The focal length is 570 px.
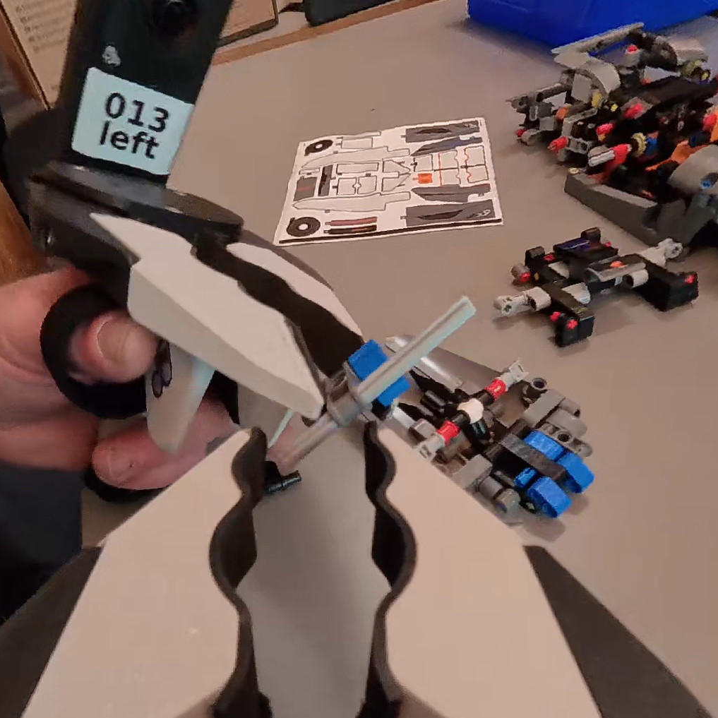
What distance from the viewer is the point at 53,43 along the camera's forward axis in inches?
25.02

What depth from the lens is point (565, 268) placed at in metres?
0.336

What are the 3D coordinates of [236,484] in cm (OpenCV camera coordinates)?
(-2.4, 2.5, 10.4)

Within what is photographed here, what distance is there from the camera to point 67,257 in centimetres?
16.8

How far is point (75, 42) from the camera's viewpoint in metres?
0.218

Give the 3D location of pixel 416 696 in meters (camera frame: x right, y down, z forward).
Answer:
(0.007, 0.042, 0.062)

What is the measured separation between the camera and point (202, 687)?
0.200ft

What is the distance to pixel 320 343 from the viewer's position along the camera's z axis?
17.2cm

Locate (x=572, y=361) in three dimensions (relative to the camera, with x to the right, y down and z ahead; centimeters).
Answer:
(10.3, 0.7, 29.5)

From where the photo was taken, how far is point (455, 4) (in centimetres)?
74.2

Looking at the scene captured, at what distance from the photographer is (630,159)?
40.7 cm

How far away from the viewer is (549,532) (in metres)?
0.222
